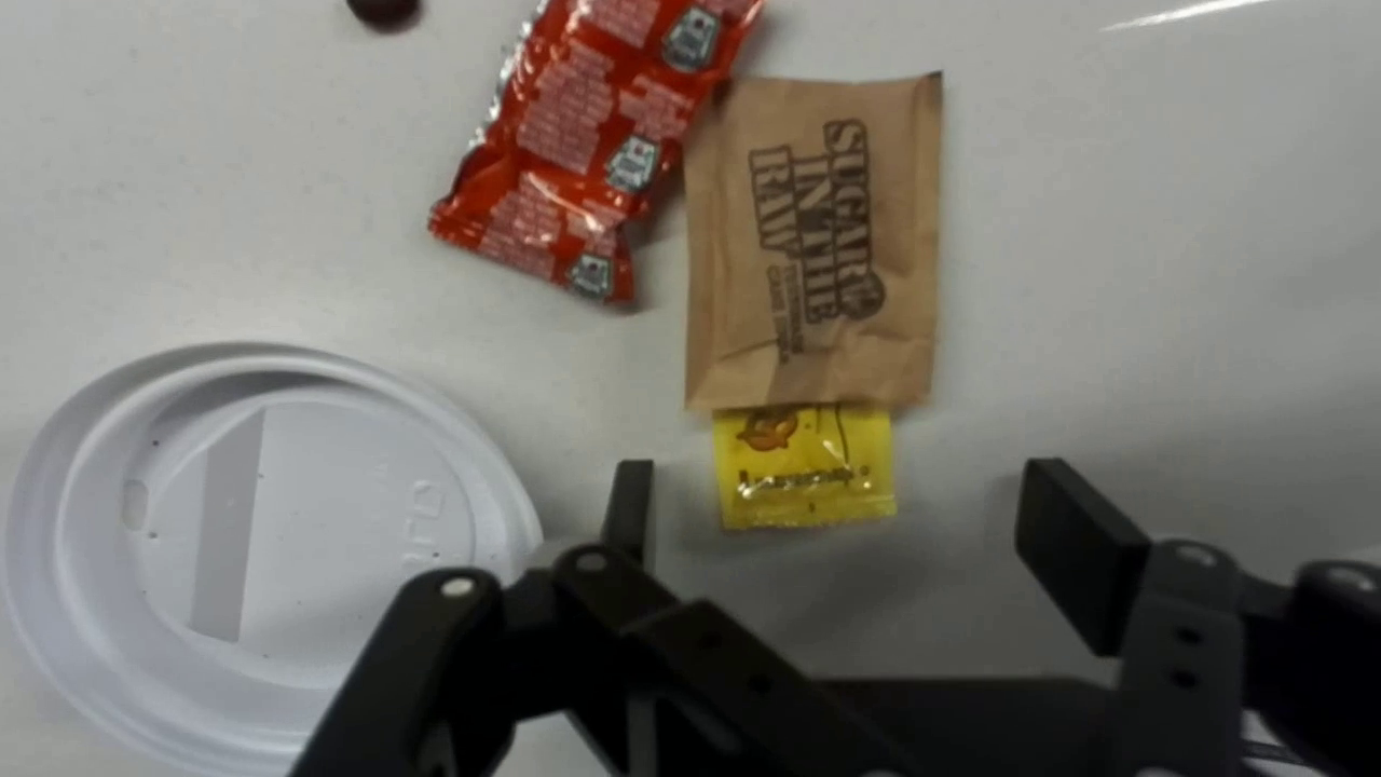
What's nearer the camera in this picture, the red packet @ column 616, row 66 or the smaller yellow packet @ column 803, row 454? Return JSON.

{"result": "red packet"}

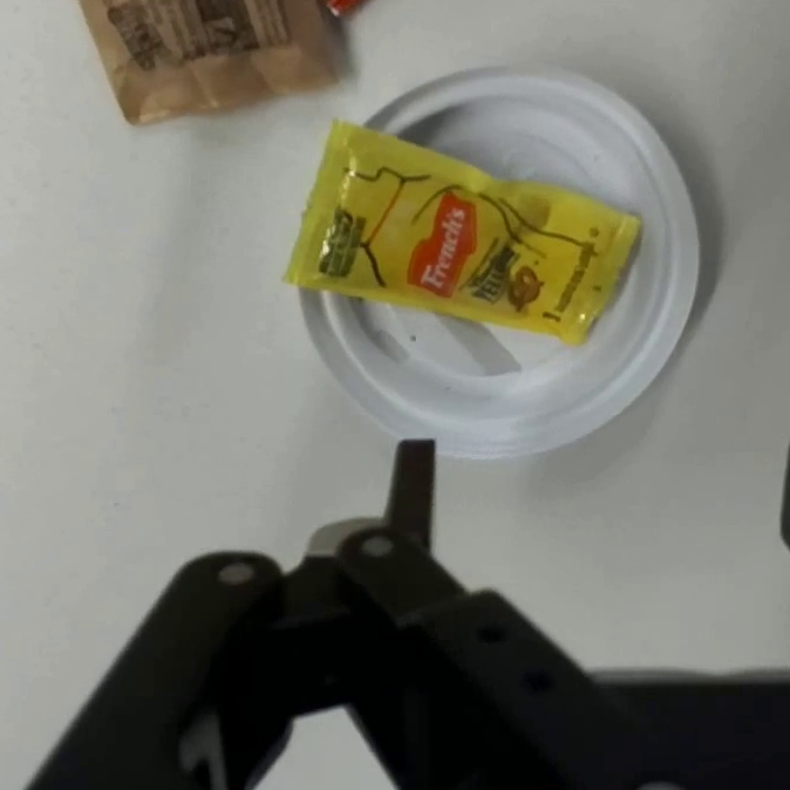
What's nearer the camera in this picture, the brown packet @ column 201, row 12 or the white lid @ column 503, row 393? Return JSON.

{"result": "brown packet"}

